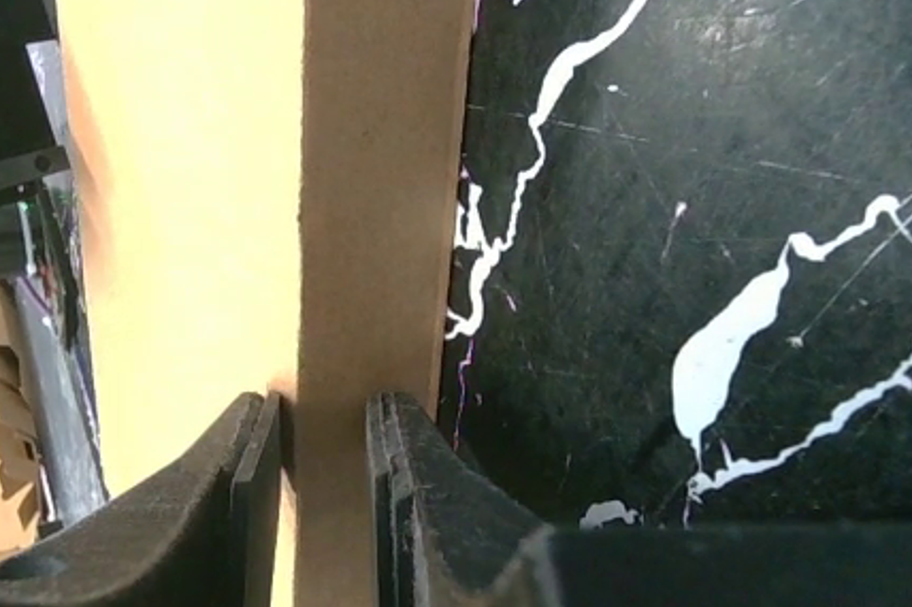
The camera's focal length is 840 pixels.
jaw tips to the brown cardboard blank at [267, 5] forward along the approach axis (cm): 3.0
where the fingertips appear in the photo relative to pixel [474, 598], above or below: above
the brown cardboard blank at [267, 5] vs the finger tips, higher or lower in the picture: higher
